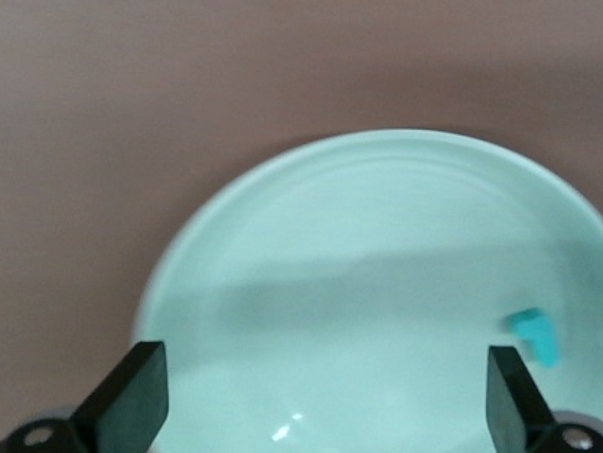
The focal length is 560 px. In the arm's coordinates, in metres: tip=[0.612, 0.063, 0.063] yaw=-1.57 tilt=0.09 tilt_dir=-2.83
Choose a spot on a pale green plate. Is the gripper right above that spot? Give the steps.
Pale green plate: pixel (328, 305)
Spot straight below the gripper: (336, 269)
Offset right in the picture ≈ -0.004 m
Offset up in the picture ≈ -0.017 m
Picture right, in the arm's axes = (cos(yaw), sin(yaw)) = (cos(-1.57), sin(-1.57)) = (0.001, -1.000)
Picture up, in the arm's axes = (-sin(yaw), cos(yaw)) = (1.000, 0.001)
Move = offset right * picture right + offset up * picture up = -0.004 * (0.001, -1.000) + (-0.017) * (1.000, 0.001) = (-0.017, 0.004) m
Goal = tip + move = (0.612, 0.063) + (-0.017, 0.004) = (0.595, 0.067) m
Length of the move = sqrt((-0.017)^2 + 0.004^2) = 0.017 m
Lined up (within 0.02 m)? 0.017 < 0.02, so yes
